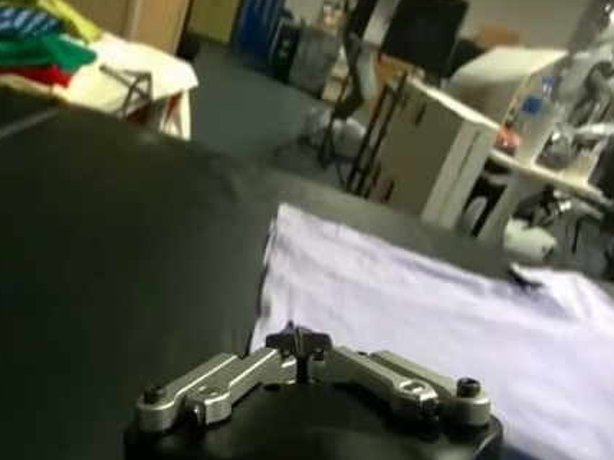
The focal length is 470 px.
From this vantage point, how far off is the surface at x=56, y=351? Reply in plain English.
The range from the camera to the surface at x=56, y=351 is 0.27 metres.
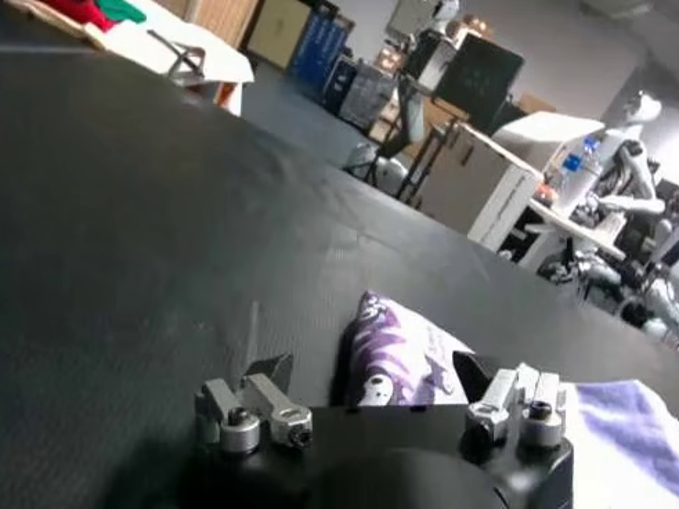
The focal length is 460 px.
From this vantage point, how far off is the surface at x=314, y=343? Reply in plain English.
The range from the camera to the surface at x=314, y=343 is 0.26 metres.
